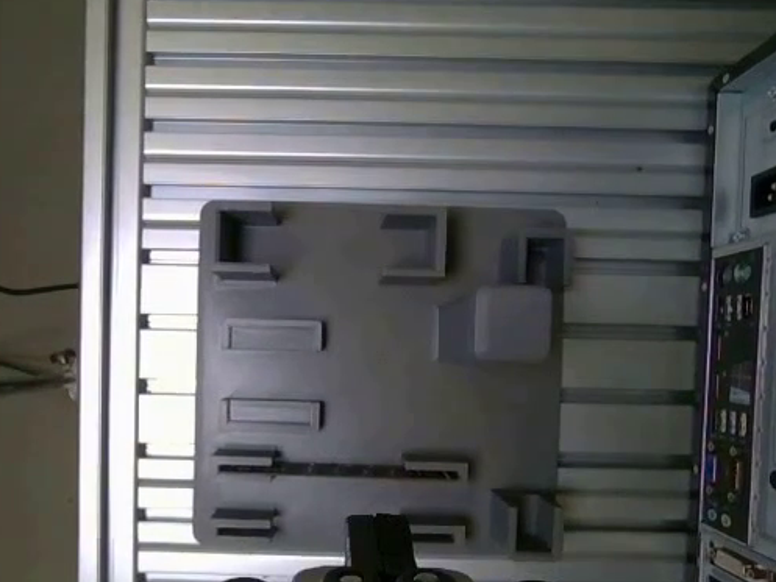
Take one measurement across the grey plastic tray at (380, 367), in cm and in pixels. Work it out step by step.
True size ≈ 21.4 cm
Edges: (198, 374), (559, 385)
Apparent size = sqrt((559 - 198)^2 + (385 - 374)^2) = 361 px
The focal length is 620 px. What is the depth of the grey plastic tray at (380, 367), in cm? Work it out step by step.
Distance = focal length * true size / apparent size = 620 * 21.4 / 361 = 36.8 cm
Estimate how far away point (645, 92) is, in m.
0.365
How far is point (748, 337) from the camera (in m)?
0.323
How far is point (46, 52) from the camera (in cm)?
114.0
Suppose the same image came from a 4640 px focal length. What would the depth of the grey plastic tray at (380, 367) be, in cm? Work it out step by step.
Distance = focal length * true size / apparent size = 4640 * 21.4 / 361 = 275.1 cm
